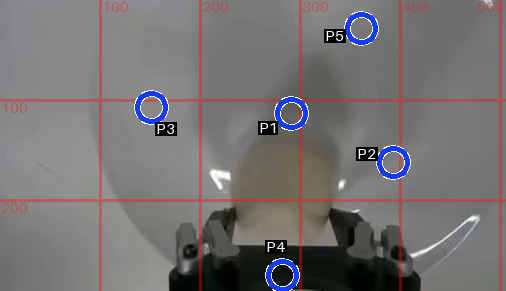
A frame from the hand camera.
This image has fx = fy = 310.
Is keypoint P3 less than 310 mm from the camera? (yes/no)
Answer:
Yes.
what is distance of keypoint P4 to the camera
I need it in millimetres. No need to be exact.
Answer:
~142 mm.
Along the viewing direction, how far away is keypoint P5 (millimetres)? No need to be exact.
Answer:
~226 mm.
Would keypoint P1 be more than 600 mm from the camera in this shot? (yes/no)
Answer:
No.
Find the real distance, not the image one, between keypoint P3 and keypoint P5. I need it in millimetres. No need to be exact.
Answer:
~169 mm.
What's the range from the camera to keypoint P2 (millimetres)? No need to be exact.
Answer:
~236 mm.
